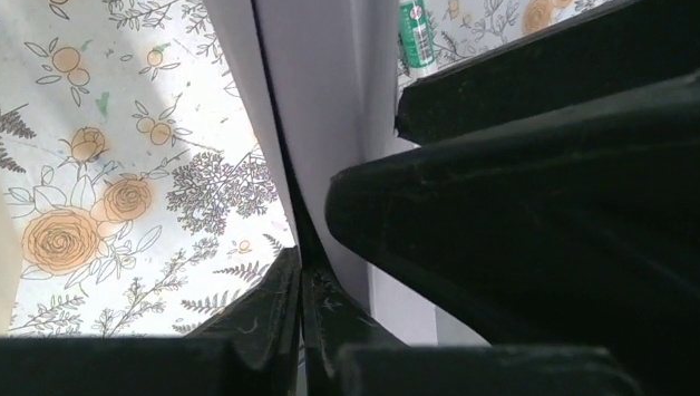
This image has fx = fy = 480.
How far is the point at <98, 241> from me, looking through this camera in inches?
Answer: approximately 10.4 inches
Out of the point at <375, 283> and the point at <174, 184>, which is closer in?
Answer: the point at <375, 283>
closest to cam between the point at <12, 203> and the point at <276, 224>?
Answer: the point at <12, 203>
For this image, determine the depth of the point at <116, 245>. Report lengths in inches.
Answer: approximately 10.7 inches
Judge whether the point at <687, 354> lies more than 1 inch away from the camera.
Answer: yes
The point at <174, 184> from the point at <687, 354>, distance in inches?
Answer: approximately 10.4 inches
